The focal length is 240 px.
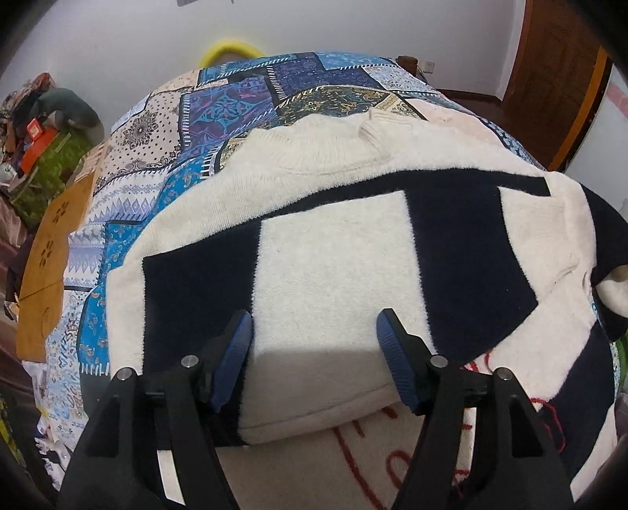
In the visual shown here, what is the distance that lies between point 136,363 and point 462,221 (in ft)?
0.83

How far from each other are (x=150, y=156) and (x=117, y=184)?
9.0 cm

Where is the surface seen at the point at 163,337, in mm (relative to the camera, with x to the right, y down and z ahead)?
(-100, 55, 129)

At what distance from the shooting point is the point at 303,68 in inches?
16.95

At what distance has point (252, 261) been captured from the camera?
0.467ft

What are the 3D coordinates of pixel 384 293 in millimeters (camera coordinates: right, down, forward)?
(37, 21, 123)

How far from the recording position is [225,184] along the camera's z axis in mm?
175

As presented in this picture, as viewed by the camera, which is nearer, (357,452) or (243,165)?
(357,452)

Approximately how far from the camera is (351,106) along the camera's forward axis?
23.8 cm

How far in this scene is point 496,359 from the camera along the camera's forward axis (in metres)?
0.10

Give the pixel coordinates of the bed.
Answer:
[235, 101]

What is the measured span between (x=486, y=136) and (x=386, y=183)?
0.626 ft

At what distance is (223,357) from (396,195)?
139 mm

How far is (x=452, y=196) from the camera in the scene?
150 millimetres

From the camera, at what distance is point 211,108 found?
374 mm

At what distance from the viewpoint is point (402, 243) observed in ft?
0.46

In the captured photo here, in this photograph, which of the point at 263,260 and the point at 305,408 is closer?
the point at 305,408

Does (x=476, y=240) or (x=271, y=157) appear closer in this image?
(x=476, y=240)
